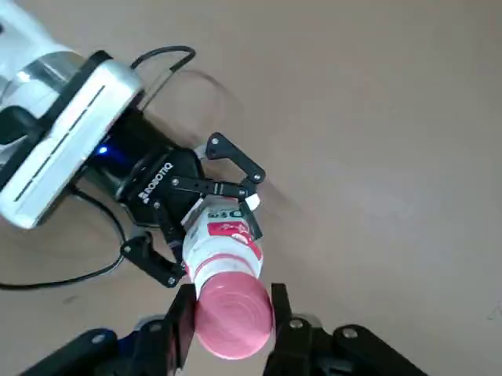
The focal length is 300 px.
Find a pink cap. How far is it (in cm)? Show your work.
Position in the image: (234, 309)
Edge pixels: (233, 272), (233, 359)
Size in pixels = 359 - 272 = 87 px
True size ~ 3.8 cm
Depth = focal length * true size / size in pixels = 300 * 3.8 / 87 = 13.1 cm
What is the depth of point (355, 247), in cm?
37.8
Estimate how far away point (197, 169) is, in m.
0.264
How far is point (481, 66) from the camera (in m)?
0.366
